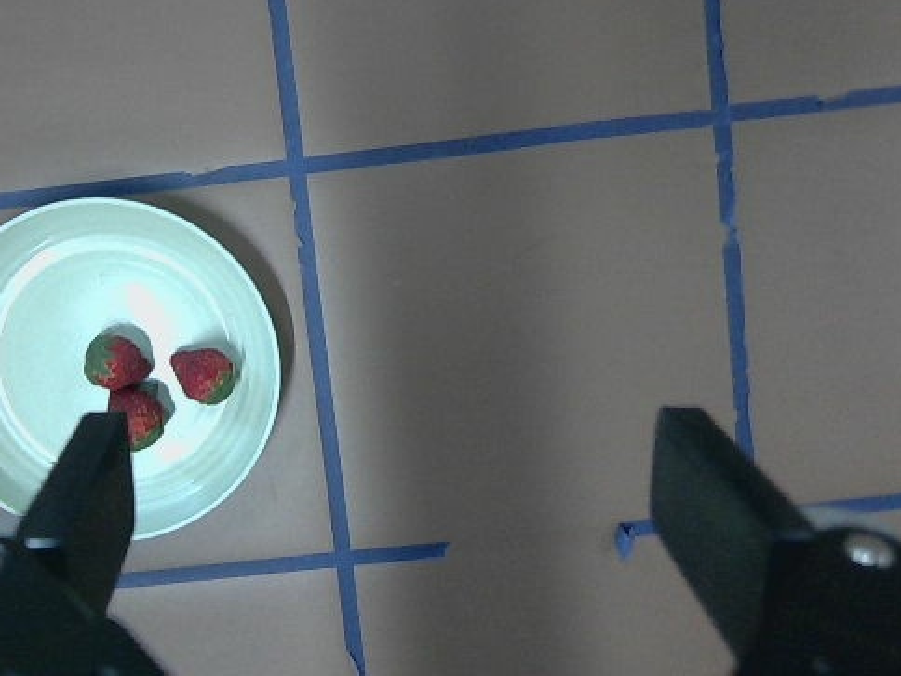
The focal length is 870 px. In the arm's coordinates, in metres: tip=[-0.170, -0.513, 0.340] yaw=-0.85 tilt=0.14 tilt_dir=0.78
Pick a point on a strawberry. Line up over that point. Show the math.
Strawberry: at (207, 377)
Where the gripper would land: (367, 251)
Offset right in the image ≈ -0.088 m
Offset up in the image ≈ -0.065 m
Image right, in the arm's axes = (cos(yaw), sin(yaw)) = (cos(-0.85), sin(-0.85)) = (0.660, -0.751)
Image up, in the arm's axes = (-sin(yaw), cos(yaw)) = (0.751, 0.660)
Move = offset right × image right + offset up × image up = -0.088 × (0.660, -0.751) + (-0.065) × (0.751, 0.660) = (-0.107, 0.023) m
Goal = tip + move = (-0.170, -0.513) + (-0.107, 0.023) = (-0.277, -0.490) m
Length of the move = √((-0.107)² + 0.023²) = 0.109 m
Lined up to begin with (within 0.02 m)? 0.109 ≥ 0.02, so no
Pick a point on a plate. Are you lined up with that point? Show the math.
Plate: at (79, 267)
Where the gripper would land: (367, 251)
Offset right in the image ≈ -0.163 m
Offset up in the image ≈ -0.007 m
Image right, in the arm's axes = (cos(yaw), sin(yaw)) = (cos(-0.85), sin(-0.85)) = (0.660, -0.751)
Image up, in the arm's axes = (-sin(yaw), cos(yaw)) = (0.751, 0.660)
Move = offset right × image right + offset up × image up = -0.163 × (0.660, -0.751) + (-0.007) × (0.751, 0.660) = (-0.113, 0.118) m
Goal = tip + move = (-0.170, -0.513) + (-0.113, 0.118) = (-0.283, -0.395) m
Length of the move = √((-0.113)² + 0.118²) = 0.163 m
Lined up (within 0.02 m)? 0.163 ≥ 0.02, so no
